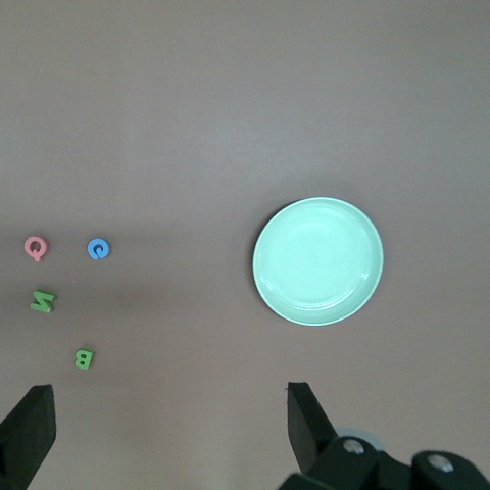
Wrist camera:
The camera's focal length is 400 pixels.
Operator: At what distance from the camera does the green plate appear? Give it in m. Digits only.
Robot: 0.62
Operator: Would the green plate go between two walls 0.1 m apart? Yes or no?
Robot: no
